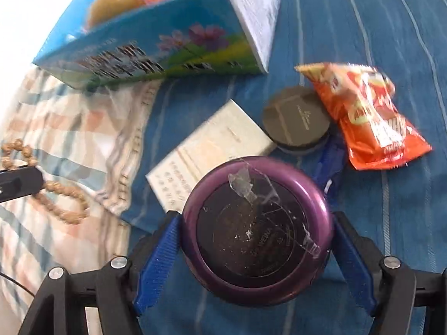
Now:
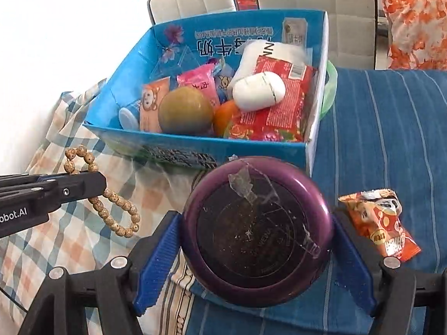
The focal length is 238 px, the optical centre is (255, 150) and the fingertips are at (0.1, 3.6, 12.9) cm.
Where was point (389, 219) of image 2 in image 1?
[375, 92]
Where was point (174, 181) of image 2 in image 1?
[117, 97]
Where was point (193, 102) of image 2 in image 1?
out of view
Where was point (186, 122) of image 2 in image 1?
[110, 16]
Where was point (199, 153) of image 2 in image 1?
[125, 47]
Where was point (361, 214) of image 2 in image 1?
[331, 84]
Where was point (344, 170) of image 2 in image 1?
[311, 48]
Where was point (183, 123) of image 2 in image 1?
[107, 17]
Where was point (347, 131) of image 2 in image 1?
[313, 12]
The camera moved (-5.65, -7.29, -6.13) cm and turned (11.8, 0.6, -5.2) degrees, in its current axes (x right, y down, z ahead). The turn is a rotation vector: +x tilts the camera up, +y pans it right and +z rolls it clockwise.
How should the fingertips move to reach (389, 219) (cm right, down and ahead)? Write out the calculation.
Match in image 1: (375, 92)
Lens distortion: too large to triangulate
Estimated depth ≈ 20.9 cm
Right of the camera ≈ 13.7 cm
Down from the camera ≈ 7.2 cm
From the fingertips = (right, down, depth) - fingertips = (13.7, 7.2, 20.9) - (0.1, 3.6, 12.9) = (13.6, 3.6, 8.0) cm
Would the fingertips close on that exact spot? no
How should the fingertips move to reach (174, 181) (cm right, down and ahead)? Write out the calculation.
Match in image 1: (117, 97)
Lens distortion: too large to triangulate
Estimated depth ≈ 32.6 cm
Right of the camera ≈ -11.6 cm
Down from the camera ≈ 4.5 cm
From the fingertips = (right, down, depth) - fingertips = (-11.6, 4.5, 32.6) - (0.1, 3.6, 12.9) = (-11.7, 0.9, 19.7) cm
Would the fingertips close on that exact spot? no
